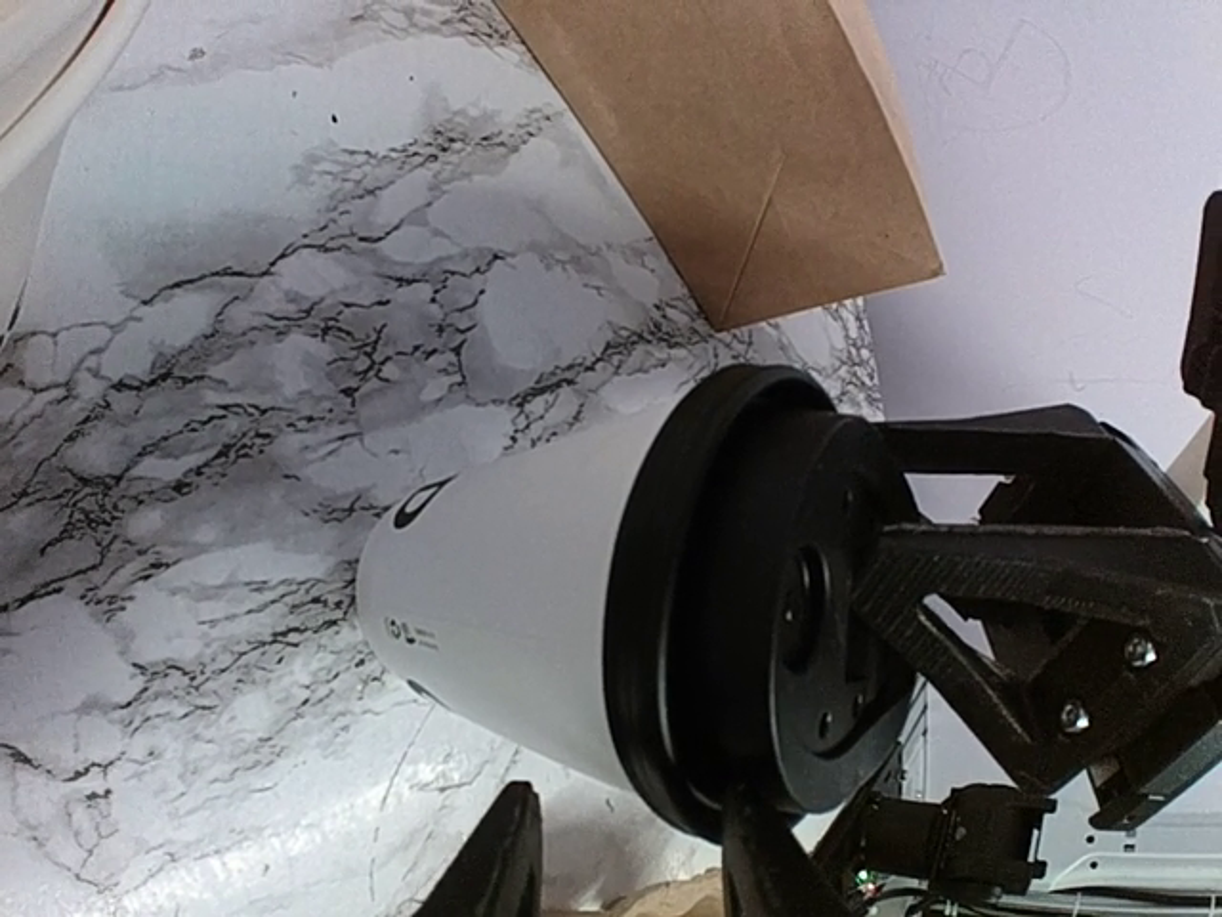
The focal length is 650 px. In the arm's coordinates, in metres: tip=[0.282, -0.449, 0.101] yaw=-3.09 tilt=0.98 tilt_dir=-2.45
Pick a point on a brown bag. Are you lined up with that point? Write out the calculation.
Brown bag: pixel (745, 119)
Going straight down, the gripper lands at: (628, 806)
Error right in the picture ~ 0.124 m
Error up in the picture ~ 0.204 m
Picture right, in the arm's axes = (cos(yaw), sin(yaw)) = (cos(-3.09), sin(-3.09)) = (-0.999, -0.052)
Picture up, in the arm's axes = (-sin(yaw), cos(yaw)) = (0.052, -0.999)
Move = error right * picture right + error up * picture up = 0.124 * (-0.999, -0.052) + 0.204 * (0.052, -0.999) = (-0.113, -0.210) m
Goal = tip + move = (0.282, -0.449) + (-0.113, -0.210) = (0.169, -0.659) m
Distance to move = sqrt((-0.113)**2 + (-0.210)**2) = 0.238 m
Lined up (within 0.02 m)? 0.238 >= 0.02, so no
